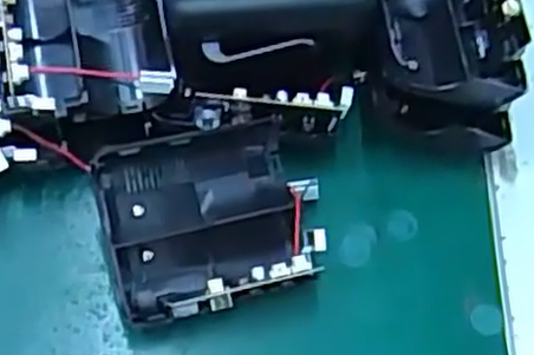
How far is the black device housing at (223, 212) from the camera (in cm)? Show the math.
Endpoints: (101, 232), (318, 188)
Physical size ~ 8.8 cm
Size in the image = sqrt((318 - 101)**2 + (232 - 188)**2) = 221 px
Focal length ~ 830 px
Depth = focal length * physical size / size in the image = 830 * 8.8 / 221 = 33.0 cm
